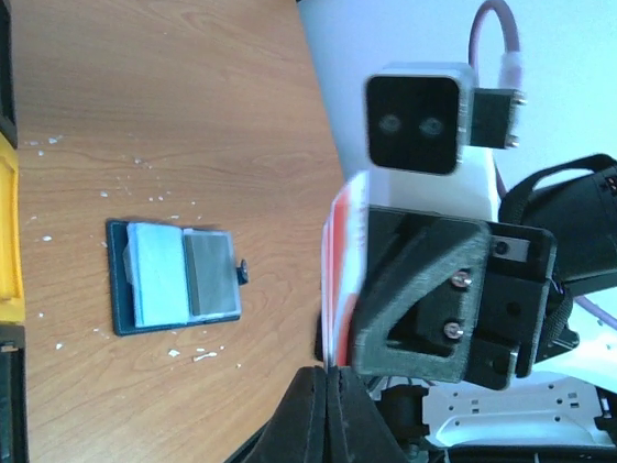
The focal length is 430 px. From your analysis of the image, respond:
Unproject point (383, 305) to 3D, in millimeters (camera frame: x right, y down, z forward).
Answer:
(23, 23, 133)

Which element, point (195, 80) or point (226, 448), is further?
point (195, 80)

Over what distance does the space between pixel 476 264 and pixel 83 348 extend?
31.5cm

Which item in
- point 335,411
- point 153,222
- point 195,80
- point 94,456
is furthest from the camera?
point 195,80

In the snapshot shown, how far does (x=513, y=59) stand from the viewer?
19.1cm

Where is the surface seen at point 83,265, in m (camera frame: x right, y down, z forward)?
(-0.188, 0.028, 0.361)

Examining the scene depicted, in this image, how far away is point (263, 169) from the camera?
622mm

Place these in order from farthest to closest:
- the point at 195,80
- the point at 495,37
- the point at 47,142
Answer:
the point at 495,37
the point at 195,80
the point at 47,142

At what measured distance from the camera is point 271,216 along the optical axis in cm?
61.1

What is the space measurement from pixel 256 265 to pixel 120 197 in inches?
7.94

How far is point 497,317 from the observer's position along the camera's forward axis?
0.594ft

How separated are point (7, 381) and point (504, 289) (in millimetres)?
284

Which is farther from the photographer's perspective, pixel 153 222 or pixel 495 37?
pixel 495 37

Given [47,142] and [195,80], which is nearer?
[47,142]

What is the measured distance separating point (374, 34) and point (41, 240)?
28.78 inches

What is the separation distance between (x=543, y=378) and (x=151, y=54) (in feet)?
1.892

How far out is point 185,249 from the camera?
1.470ft

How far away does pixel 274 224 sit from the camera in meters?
0.614

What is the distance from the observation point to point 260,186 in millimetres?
607

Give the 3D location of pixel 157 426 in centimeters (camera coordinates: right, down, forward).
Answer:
(-13.5, 17.5, 38.4)

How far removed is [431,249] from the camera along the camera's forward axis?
6.08 inches

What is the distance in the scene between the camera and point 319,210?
738mm

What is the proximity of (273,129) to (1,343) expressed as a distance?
488 mm
